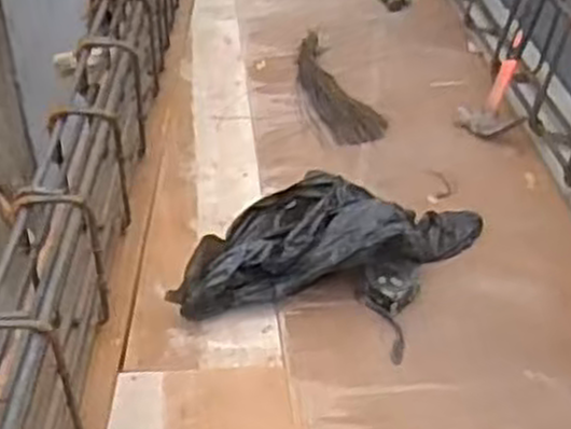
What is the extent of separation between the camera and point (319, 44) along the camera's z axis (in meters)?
1.43

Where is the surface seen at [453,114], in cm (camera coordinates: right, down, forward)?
(23.8, -13.8, 126.4)

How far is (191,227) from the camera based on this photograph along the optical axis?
42.06 inches

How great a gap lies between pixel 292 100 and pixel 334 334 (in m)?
0.47

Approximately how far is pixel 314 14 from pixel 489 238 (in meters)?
0.64

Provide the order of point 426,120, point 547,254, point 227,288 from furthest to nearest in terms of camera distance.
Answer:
1. point 426,120
2. point 547,254
3. point 227,288

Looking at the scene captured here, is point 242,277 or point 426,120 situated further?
point 426,120

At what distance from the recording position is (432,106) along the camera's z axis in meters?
1.29

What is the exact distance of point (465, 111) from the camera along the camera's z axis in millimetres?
1254

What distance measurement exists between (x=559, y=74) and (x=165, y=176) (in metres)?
0.61

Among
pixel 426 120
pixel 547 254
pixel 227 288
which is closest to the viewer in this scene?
pixel 227 288

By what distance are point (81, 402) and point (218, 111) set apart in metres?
0.61

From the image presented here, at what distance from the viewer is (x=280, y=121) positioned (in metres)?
1.27

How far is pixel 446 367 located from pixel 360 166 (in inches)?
15.31

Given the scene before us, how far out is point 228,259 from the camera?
3.005 ft

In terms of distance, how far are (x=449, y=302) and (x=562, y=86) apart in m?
0.50

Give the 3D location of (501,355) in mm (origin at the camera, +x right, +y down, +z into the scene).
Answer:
(229, 151, 912)

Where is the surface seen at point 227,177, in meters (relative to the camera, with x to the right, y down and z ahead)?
(-0.077, -0.047, 1.153)

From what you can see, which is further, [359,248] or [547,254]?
[547,254]

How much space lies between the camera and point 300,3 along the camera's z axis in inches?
61.80

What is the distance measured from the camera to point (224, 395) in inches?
35.28

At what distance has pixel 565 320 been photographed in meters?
0.95
